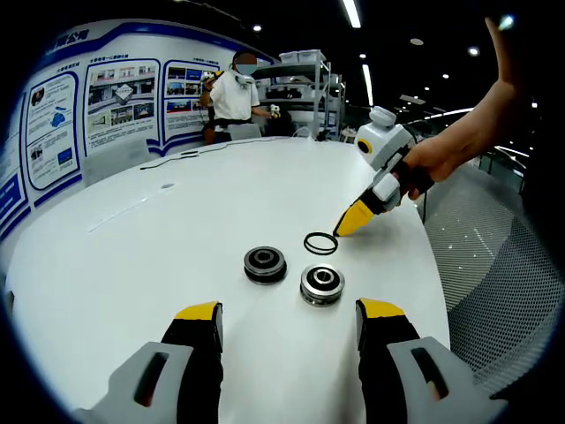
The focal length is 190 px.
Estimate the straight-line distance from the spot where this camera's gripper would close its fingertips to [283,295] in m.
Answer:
0.055

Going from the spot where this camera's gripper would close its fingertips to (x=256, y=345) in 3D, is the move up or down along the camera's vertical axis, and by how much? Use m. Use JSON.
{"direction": "down", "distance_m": 0.042}

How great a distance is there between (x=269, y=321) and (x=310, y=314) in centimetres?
3.6

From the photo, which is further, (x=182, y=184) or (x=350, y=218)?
(x=182, y=184)

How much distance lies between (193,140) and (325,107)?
2092 mm

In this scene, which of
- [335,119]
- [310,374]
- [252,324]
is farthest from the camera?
[335,119]

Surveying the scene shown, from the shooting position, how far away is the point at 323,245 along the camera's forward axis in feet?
0.781

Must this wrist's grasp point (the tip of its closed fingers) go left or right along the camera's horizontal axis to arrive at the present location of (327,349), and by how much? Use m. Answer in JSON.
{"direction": "right", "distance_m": 0.029}

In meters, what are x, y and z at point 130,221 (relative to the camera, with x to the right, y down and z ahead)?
(-0.299, 0.008, 0.266)

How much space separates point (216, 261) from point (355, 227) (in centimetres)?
17.5

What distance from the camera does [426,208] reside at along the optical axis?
32.5 cm

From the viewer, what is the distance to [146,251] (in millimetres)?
203

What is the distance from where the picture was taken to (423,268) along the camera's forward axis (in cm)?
19.0

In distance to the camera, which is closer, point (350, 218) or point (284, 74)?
point (350, 218)

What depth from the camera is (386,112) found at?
204 mm

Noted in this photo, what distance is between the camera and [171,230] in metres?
0.252

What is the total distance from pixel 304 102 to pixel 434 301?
2559mm

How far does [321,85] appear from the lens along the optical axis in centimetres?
239.5

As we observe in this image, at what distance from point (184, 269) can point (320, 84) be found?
3170 millimetres

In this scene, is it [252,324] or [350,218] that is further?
[350,218]

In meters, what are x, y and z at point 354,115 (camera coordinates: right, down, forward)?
(1.917, -2.863, 4.469)

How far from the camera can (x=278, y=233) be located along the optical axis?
260 millimetres

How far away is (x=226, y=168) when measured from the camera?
0.572 metres

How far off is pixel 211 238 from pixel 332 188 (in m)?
0.297

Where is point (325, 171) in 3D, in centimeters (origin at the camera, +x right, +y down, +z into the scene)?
(12.0, -14.0, 55.9)

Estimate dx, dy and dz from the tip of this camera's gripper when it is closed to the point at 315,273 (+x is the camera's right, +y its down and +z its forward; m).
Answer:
(0.023, -0.006, 0.051)

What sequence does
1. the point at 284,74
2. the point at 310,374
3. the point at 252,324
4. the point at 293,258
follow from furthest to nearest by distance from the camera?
the point at 284,74, the point at 293,258, the point at 252,324, the point at 310,374
